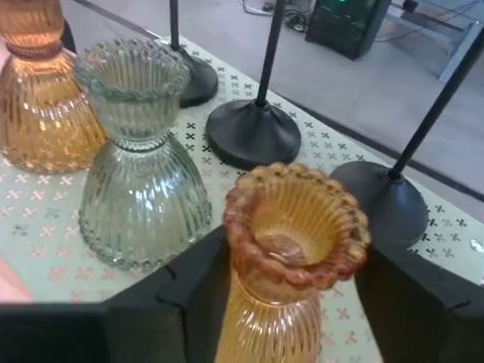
The planar move that aligns the end effector with the ribbed amber holder at (x=295, y=223) is 0.000 meters right and 0.007 meters up.
